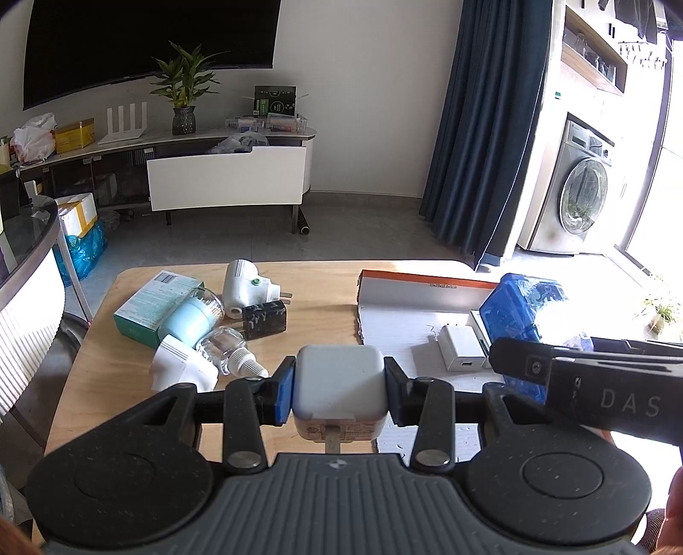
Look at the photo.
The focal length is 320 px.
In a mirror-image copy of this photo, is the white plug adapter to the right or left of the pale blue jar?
left
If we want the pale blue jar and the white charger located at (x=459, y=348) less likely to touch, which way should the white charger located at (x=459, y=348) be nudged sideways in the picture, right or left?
right
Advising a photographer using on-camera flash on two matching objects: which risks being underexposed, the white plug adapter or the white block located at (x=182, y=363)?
the white block
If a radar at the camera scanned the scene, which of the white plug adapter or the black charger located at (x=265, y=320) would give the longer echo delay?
the black charger
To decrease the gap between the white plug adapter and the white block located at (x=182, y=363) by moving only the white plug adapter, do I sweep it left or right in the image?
left
